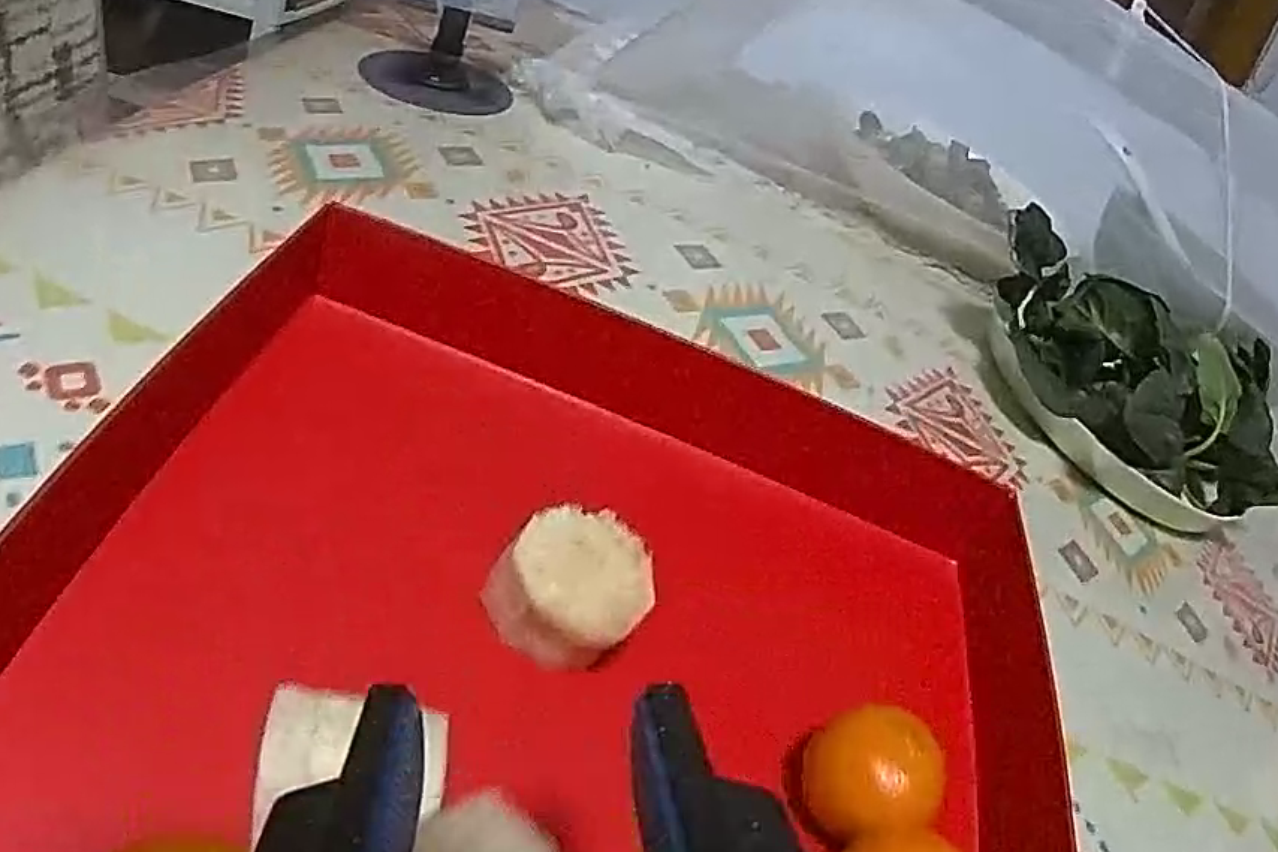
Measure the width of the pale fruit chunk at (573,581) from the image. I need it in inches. 1.3
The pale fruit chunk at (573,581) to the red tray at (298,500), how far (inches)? 2.8
